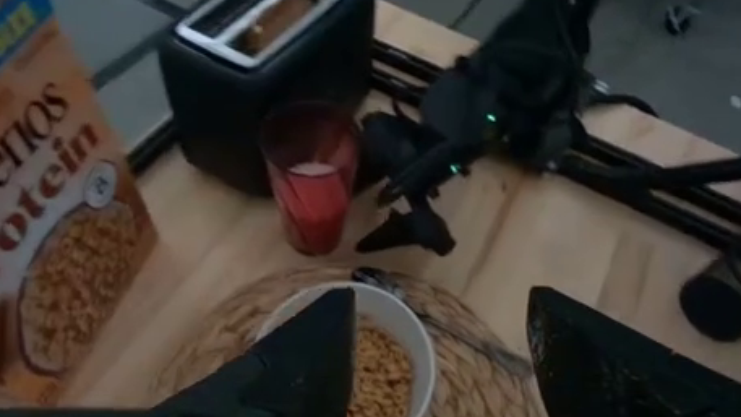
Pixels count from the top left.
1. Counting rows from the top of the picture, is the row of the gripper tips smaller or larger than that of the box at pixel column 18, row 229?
Larger.
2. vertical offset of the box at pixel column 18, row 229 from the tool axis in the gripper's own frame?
Down by 2.7 in.
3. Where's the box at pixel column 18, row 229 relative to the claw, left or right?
Left.
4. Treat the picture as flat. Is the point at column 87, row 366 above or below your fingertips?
Below.
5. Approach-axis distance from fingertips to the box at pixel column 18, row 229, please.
Around 9.2 in.
